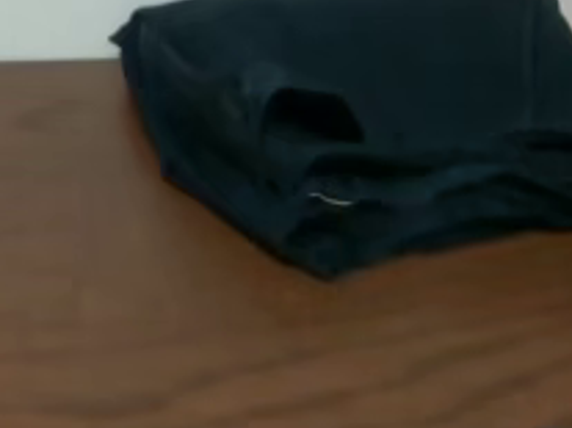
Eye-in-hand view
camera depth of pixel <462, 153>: 44.5 cm
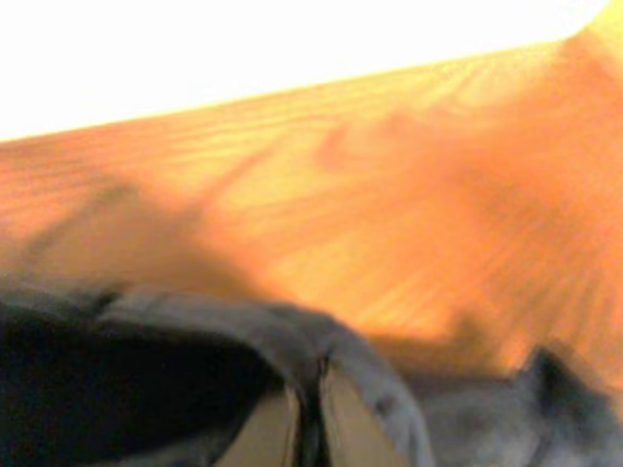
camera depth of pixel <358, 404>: 7.0 cm
